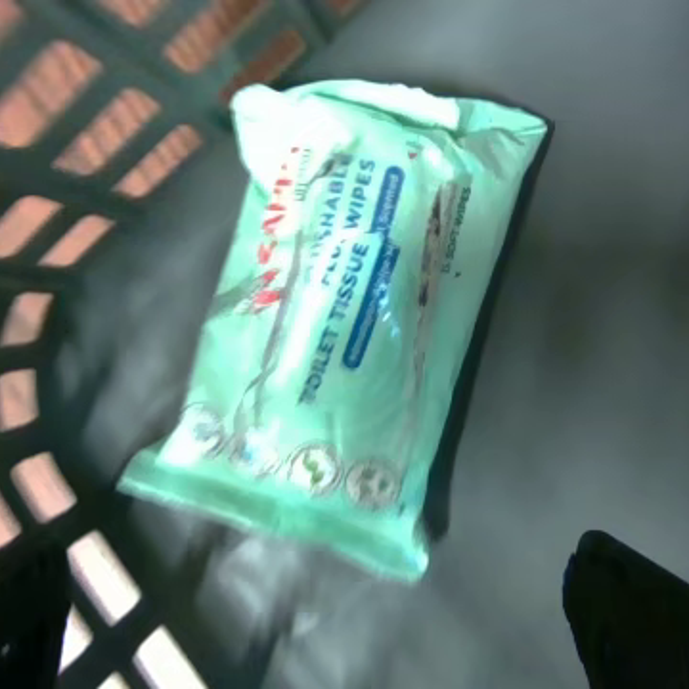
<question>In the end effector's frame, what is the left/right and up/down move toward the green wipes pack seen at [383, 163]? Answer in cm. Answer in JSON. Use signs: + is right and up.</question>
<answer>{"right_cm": 1.7, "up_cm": 4.6}</answer>
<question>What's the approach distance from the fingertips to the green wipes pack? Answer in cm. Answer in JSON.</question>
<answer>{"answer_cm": 8.4}</answer>
